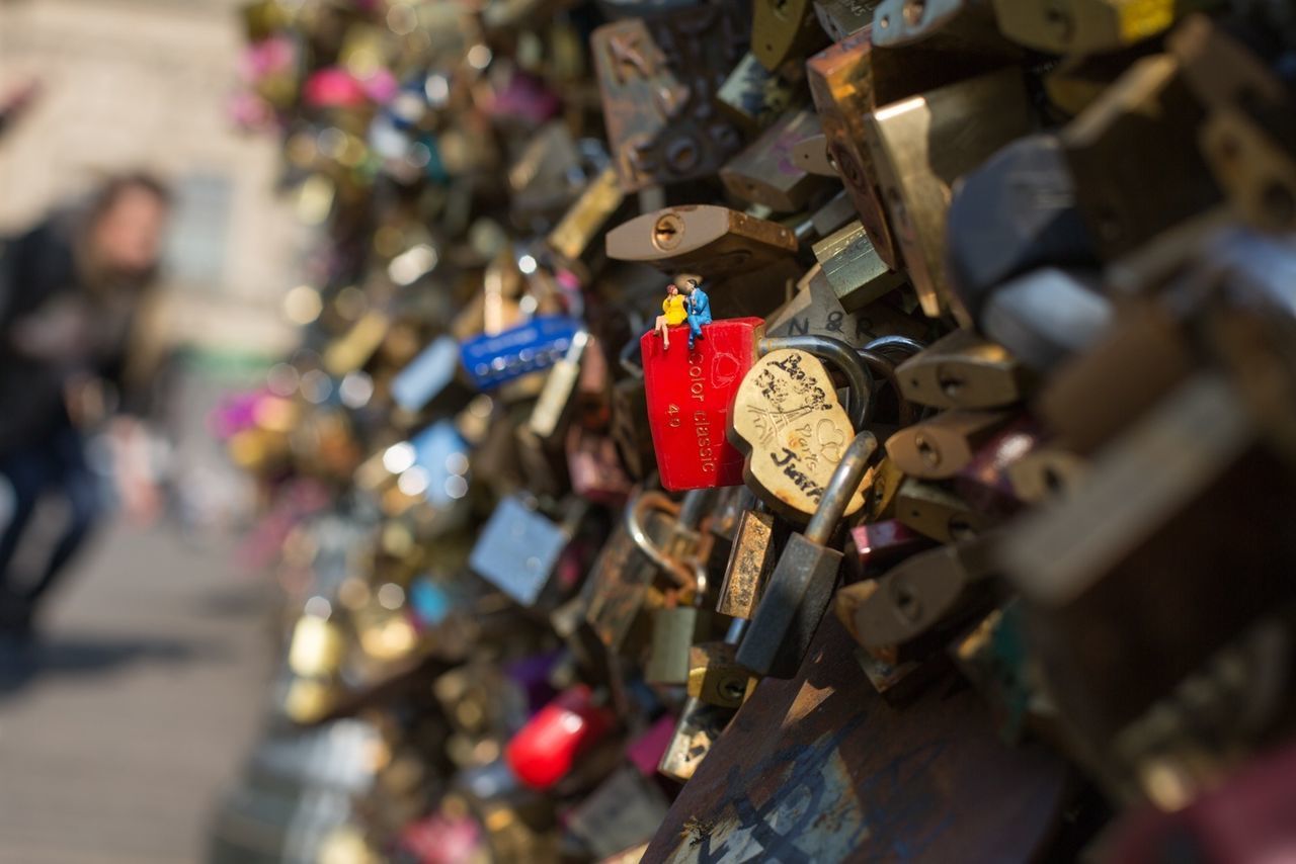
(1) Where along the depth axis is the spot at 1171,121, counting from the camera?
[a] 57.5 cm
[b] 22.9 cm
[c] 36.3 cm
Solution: c
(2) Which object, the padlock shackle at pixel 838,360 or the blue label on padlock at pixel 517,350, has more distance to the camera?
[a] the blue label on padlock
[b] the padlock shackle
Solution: a
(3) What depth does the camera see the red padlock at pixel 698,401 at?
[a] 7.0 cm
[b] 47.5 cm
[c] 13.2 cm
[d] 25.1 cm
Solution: b
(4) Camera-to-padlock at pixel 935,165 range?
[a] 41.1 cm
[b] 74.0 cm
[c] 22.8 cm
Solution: a
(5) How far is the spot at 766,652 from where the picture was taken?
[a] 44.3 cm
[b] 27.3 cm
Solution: a
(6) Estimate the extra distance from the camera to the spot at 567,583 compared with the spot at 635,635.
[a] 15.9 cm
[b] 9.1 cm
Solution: b
